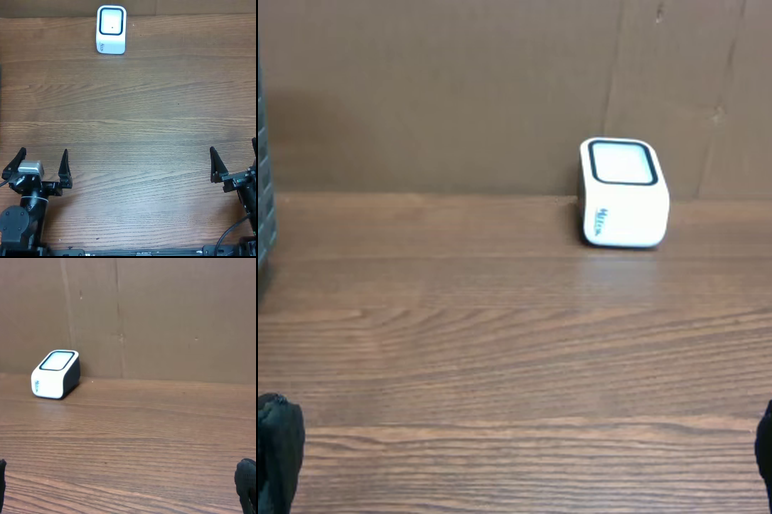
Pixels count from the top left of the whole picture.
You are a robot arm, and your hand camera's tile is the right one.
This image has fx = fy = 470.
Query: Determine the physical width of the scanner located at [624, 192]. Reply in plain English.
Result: About 3.7 inches across.
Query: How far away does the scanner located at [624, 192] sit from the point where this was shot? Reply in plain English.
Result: It's about 19.2 inches away.
